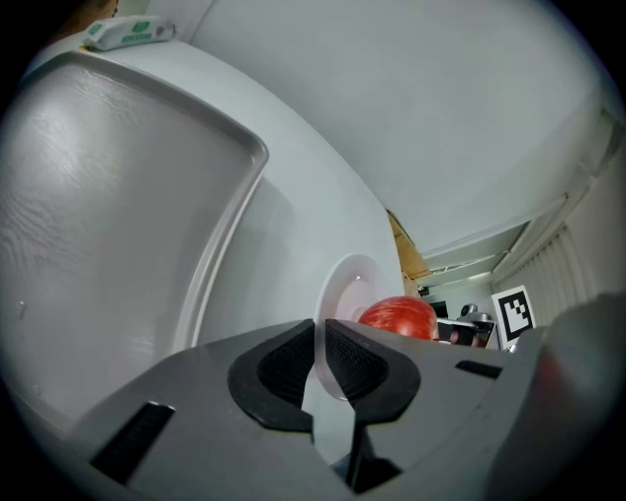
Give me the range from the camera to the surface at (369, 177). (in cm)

57.8 cm.

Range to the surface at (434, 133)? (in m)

0.363 m.

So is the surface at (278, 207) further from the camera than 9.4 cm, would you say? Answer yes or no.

Yes.

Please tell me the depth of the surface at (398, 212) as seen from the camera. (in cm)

77.2 cm.

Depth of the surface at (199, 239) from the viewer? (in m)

0.080 m.

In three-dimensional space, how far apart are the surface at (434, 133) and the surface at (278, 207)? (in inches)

25.4 in.

